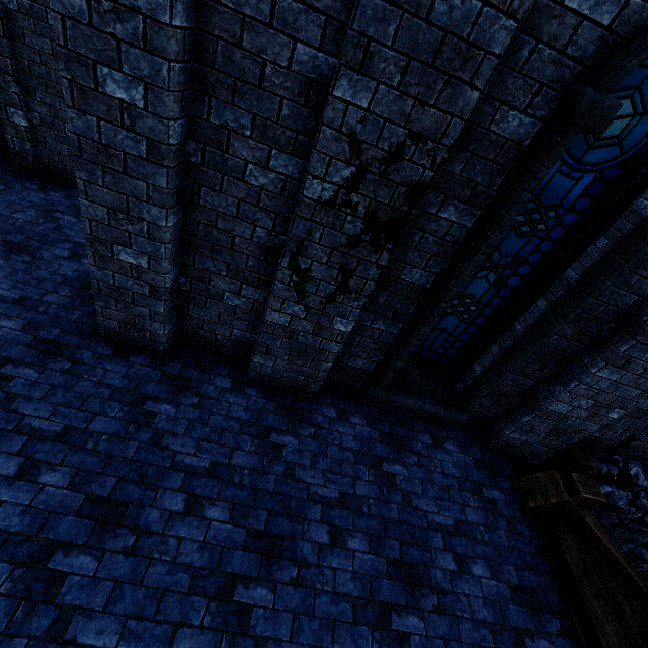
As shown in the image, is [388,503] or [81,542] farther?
[388,503]

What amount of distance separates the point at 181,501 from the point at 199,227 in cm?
275

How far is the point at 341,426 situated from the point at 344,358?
0.92 meters

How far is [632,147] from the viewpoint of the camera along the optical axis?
2.97 meters

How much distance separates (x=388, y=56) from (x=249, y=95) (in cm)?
112

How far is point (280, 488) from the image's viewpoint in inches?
141

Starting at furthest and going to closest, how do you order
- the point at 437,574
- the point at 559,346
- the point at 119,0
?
1. the point at 559,346
2. the point at 437,574
3. the point at 119,0

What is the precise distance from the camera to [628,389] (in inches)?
155

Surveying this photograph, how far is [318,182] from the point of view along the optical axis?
270 centimetres

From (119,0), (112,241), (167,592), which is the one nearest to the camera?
(119,0)

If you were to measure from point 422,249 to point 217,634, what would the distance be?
382 centimetres

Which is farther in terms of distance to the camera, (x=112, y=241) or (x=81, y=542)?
(x=112, y=241)

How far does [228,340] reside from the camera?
14.4ft

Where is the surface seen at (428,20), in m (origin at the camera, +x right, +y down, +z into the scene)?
(0.66, -1.90, 2.03)

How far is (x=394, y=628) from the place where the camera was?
3020mm

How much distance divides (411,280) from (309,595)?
3.22 meters

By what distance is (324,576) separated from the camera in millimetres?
3125

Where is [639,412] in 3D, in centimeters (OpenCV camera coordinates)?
(451, 127, 463)

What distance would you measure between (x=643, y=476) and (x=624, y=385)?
2819 mm

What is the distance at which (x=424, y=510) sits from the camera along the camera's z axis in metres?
3.95

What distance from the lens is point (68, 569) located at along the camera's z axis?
8.49ft

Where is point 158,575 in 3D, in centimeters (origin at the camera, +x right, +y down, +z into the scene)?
(-140, 213, 274)
